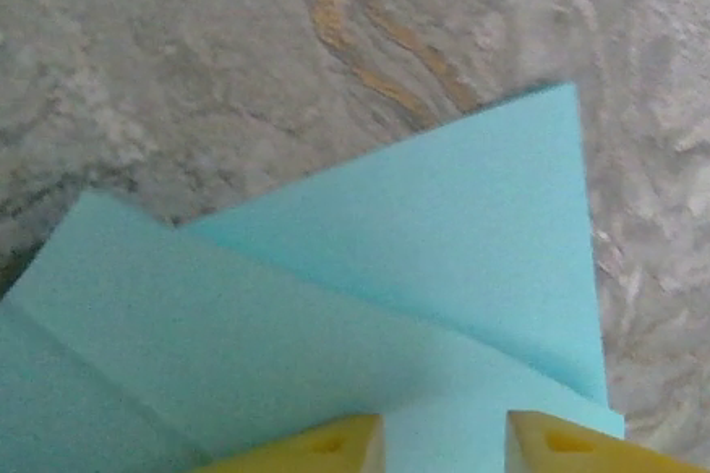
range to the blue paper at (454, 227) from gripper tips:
3 centimeters
